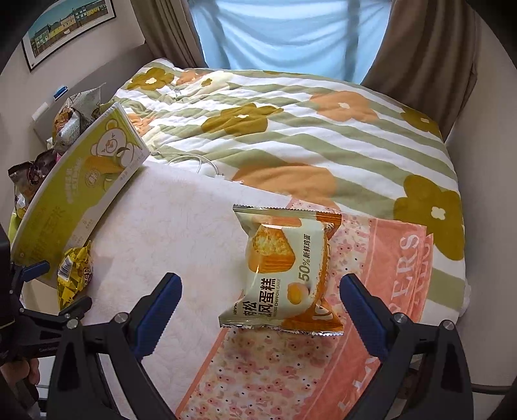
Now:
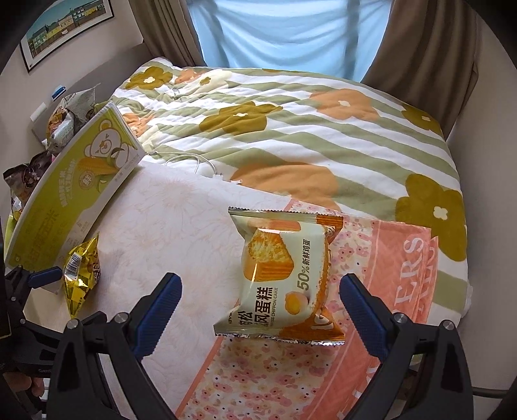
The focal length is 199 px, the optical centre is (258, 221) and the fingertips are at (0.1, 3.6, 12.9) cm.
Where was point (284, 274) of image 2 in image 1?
[286, 266]
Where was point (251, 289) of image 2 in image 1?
[256, 280]
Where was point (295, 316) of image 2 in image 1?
[296, 305]
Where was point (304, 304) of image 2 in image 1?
[305, 294]
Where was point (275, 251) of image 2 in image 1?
[278, 245]
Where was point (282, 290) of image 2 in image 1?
[285, 281]
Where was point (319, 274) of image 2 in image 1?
[318, 267]
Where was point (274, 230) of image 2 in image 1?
[276, 225]
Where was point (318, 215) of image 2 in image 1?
[318, 212]
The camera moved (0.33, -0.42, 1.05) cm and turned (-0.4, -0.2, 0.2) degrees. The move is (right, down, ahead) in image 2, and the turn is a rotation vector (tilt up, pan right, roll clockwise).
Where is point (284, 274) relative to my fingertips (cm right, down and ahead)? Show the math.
In image 1: (286, 266)
Lens distortion: small
Without the rotation = (286, 266) rotated by (0.4, 0.2, -0.2) degrees = (287, 264)
Disparity in y = 264 - 274 = -10 px
Pixels from centre = 264 - 221 = 43 px
Depth = (focal length · move down - pixels from centre · move ahead) / disparity = (199 · (-0.42) - 43 · 1.05) / (-10) = (-83.58 - 45.15) / (-10) = -128.73 / (-10) = 12.9 cm
Right of the camera = (x - centre x) · depth / focal length = (284 - 258) · 12.9 / 199 = 1.7 cm
Down from the camera = (y - centre y) · depth / focal length = (274 - 221) · 12.9 / 199 = 3.4 cm
Offset = (right, down, depth) - fingertips = (1.7, 3.4, 12.9) - (0.1, 3.6, 12.9) = (1.6, -0.2, 0.0) cm
Between the fingers? yes
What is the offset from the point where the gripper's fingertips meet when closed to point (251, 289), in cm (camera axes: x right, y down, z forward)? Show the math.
In image 1: (256, 280)
Lens distortion: small
Without the rotation = (256, 280) rotated by (0.4, 0.2, -0.2) degrees = (257, 278)
Disparity in y = 278 - 289 = -11 px
Pixels from centre = 278 - 221 = 57 px
Depth = (focal length · move down - pixels from centre · move ahead) / disparity = (199 · (-0.42) - 57 · 1.05) / (-11) = (-83.58 - 59.85) / (-11) = -143.43 / (-11) = 13.0 cm
Right of the camera ≈ -0.5 cm
Down from the camera ≈ 4.7 cm
Offset = (right, down, depth) - fingertips = (-0.5, 4.7, 13.0) - (0.1, 3.6, 12.9) = (-0.6, 1.1, 0.1) cm
Between the fingers? maybe
